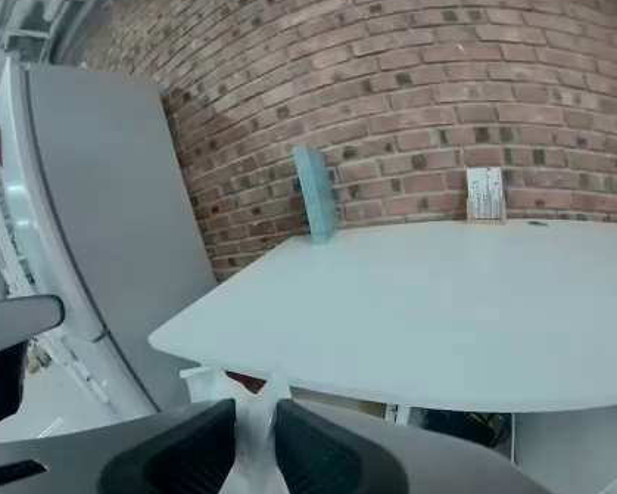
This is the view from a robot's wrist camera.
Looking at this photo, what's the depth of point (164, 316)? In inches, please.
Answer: 23.0 inches
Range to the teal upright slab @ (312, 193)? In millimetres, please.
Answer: 550 millimetres
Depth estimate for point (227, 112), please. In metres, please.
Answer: 0.700 metres
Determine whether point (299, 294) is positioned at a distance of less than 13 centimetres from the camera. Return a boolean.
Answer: False
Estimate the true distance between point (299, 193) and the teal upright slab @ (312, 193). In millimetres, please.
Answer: 185 millimetres
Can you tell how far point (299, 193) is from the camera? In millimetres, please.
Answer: 726 millimetres
